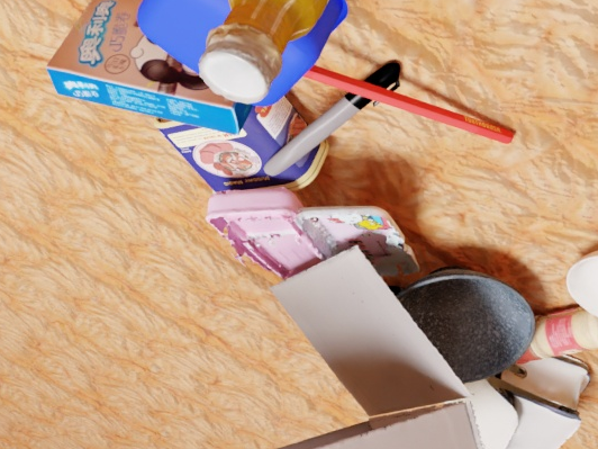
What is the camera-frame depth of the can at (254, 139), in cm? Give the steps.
Opposite edges: (156, 120), (327, 154)
True size parallel to the image plane: about 14.2 cm
Apparent size = sqrt((327 - 156)^2 + (154 - 120)^2) = 174 px
Focal length: about 1030 px
Depth = focal length * true size / apparent size = 1030 * 14.2 / 174 = 84.1 cm
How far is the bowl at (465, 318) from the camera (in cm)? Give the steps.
Opposite edges: (436, 270), (510, 366)
True size parallel to the image plane: about 10.8 cm
Apparent size = sqrt((510 - 436)^2 + (366 - 270)^2) = 121 px
Depth = focal length * true size / apparent size = 1030 * 10.8 / 121 = 91.9 cm
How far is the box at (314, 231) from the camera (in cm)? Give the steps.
Opposite edges: (220, 234), (401, 231)
True size parallel to the image plane: about 15.5 cm
Apparent size = sqrt((401 - 220)^2 + (234 - 231)^2) = 181 px
Depth = focal length * true size / apparent size = 1030 * 15.5 / 181 = 88.2 cm
